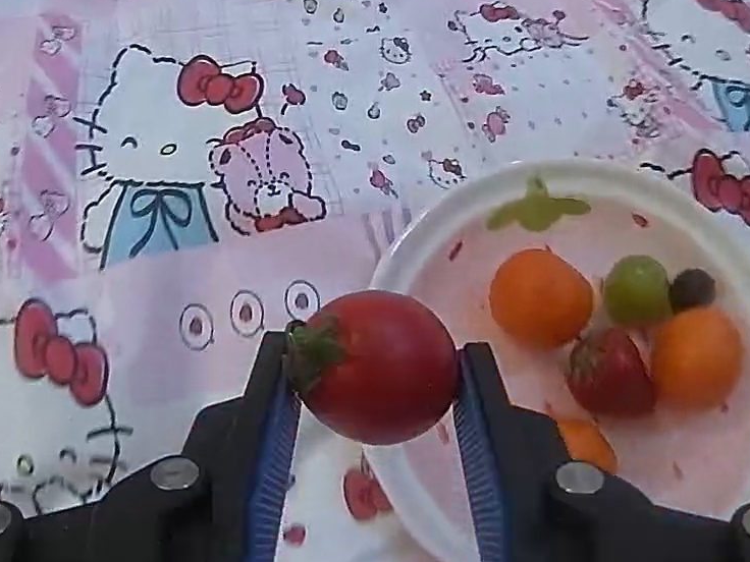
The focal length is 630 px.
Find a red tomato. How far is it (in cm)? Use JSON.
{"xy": [379, 382], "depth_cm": 10.3}
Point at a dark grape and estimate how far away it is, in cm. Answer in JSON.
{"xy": [691, 289], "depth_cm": 25.4}
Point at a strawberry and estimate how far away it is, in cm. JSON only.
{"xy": [615, 371], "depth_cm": 22.9}
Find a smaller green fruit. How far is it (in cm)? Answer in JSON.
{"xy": [637, 287], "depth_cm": 25.5}
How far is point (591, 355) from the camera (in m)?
0.233
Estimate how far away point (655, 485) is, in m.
0.228
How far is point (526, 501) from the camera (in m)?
0.076
